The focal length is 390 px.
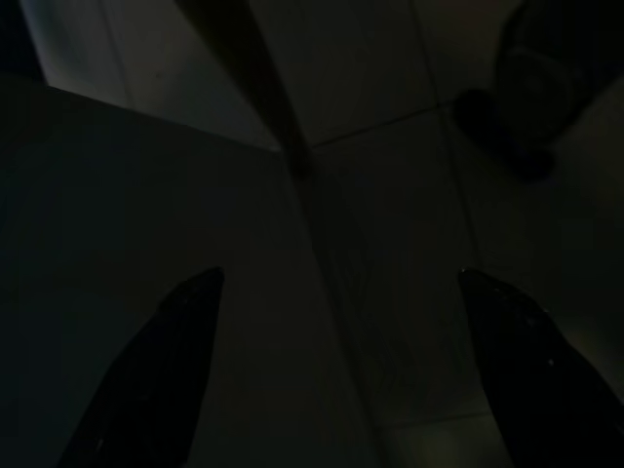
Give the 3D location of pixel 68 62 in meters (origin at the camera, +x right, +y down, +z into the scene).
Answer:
(-0.557, -0.393, 0.877)

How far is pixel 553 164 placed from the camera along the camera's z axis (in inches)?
25.19

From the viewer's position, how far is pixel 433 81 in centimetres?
66.8

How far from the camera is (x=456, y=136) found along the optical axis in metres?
0.672

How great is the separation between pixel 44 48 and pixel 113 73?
0.191 m

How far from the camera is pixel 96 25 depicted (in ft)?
2.802

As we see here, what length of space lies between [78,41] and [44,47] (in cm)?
8.9

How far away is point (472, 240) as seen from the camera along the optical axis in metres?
0.688

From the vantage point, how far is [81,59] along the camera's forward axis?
872mm

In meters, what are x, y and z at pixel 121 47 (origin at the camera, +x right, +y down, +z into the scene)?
(-0.421, -0.413, 0.847)

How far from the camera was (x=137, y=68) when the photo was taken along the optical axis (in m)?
0.843

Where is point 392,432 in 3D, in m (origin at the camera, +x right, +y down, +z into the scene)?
(0.165, 0.407, 0.795)

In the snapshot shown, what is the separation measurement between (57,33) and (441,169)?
89.9 centimetres

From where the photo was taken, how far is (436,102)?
67.2 cm

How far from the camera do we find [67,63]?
2.881 feet

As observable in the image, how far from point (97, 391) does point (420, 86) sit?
2.314 feet
